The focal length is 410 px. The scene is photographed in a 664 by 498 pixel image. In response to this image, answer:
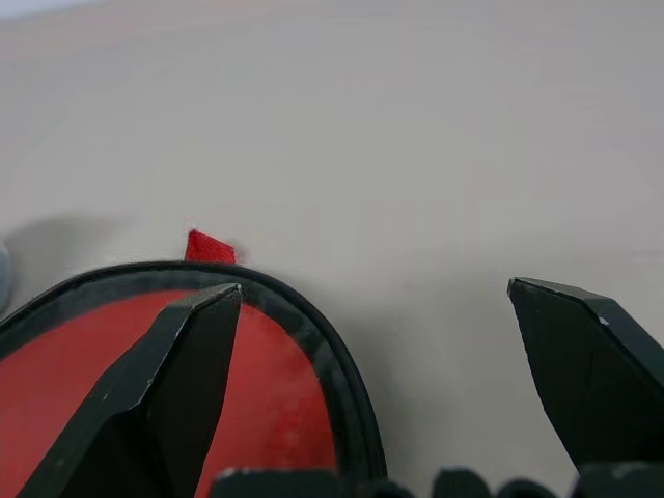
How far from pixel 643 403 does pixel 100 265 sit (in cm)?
20.7

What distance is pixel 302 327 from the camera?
144 mm

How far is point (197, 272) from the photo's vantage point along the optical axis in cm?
16.8

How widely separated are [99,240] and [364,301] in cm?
14.1

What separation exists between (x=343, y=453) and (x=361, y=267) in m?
0.073

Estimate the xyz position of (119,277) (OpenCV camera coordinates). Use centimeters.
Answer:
(-8.8, 1.2, 17.2)

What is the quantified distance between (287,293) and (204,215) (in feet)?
0.250

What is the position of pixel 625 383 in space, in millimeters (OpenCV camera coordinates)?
(47, 21, 64)

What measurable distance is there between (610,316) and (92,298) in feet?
0.587

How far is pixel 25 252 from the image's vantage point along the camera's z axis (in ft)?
0.684

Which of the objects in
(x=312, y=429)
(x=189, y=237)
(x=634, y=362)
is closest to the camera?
(x=634, y=362)

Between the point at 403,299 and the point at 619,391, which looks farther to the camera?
the point at 403,299

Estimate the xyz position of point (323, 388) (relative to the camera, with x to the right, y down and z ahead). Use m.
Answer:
(-0.001, 0.044, 0.129)

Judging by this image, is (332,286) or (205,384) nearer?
(205,384)

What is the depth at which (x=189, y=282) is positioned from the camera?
0.165 metres

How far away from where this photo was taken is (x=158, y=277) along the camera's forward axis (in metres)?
0.170

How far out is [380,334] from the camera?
0.480 ft

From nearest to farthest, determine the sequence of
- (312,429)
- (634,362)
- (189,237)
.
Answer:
(634,362) < (312,429) < (189,237)

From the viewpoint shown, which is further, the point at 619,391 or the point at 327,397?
the point at 327,397

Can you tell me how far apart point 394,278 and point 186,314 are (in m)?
0.101

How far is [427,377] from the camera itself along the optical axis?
13.2 cm

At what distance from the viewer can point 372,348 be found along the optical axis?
0.143 meters

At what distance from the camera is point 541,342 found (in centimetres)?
8.8
